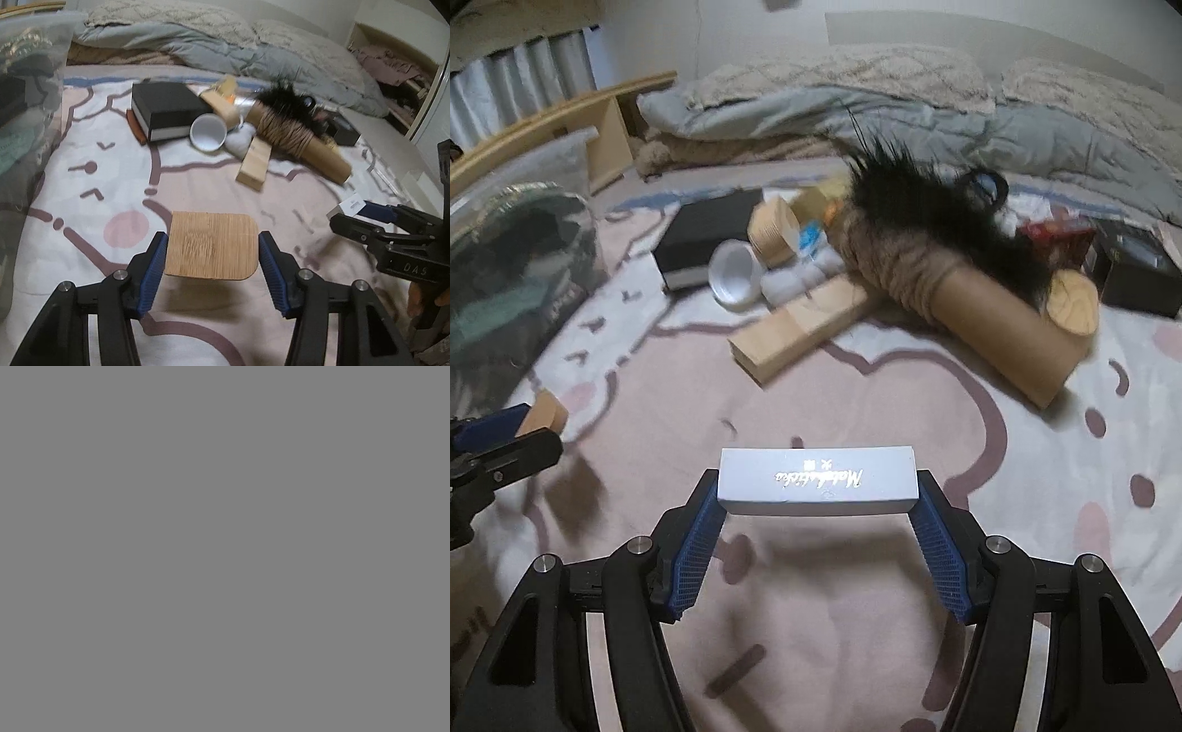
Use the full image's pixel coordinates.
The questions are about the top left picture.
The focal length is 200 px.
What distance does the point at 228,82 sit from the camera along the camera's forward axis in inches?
14.37

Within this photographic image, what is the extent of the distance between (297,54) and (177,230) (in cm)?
93.3

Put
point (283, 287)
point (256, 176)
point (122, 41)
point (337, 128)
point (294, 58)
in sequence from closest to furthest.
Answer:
point (283, 287)
point (256, 176)
point (337, 128)
point (122, 41)
point (294, 58)

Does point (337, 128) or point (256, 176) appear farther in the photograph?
point (337, 128)

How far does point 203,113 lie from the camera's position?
27.0cm

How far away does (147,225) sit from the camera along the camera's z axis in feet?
0.576

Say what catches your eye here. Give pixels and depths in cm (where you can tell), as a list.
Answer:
- clear storage bin (3, 109)
- wooden block (253, 164): 25.6 cm
- white cup (208, 132): 26.8 cm
- black box (164, 109): 23.6 cm
- rope-wound cardboard tube (307, 145)
- flat bamboo board (213, 244): 11.4 cm

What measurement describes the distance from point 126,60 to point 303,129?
2.074ft

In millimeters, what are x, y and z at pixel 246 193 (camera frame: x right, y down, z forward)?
(26, 13, 237)

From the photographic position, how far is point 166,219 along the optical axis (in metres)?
0.186

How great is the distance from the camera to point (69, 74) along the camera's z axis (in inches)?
15.72

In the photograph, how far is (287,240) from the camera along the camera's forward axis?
0.659 ft

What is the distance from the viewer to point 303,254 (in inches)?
7.51

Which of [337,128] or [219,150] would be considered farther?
[337,128]

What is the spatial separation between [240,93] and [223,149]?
146 millimetres

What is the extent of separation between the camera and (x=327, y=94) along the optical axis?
30.65 inches

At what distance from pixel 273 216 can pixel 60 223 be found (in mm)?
232

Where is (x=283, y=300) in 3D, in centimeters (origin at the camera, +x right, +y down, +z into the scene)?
(2.4, 4.6, 6.6)
